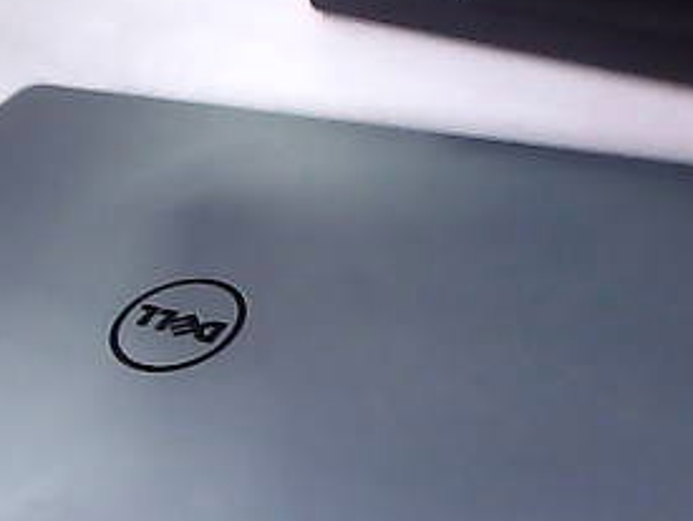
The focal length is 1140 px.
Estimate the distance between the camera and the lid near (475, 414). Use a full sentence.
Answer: The camera is separated from the lid near (475, 414) by 28.1 cm.
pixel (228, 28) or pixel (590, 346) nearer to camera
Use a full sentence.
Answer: Out of pixel (228, 28) and pixel (590, 346), closest to the camera is pixel (590, 346).
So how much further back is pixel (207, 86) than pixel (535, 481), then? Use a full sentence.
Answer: The additional distance from the camera to pixel (207, 86), beyond pixel (535, 481), is 20.2 cm.
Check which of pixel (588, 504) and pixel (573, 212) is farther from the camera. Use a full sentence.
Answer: Depth comparison of pixel (588, 504) and pixel (573, 212): the farther is pixel (573, 212).
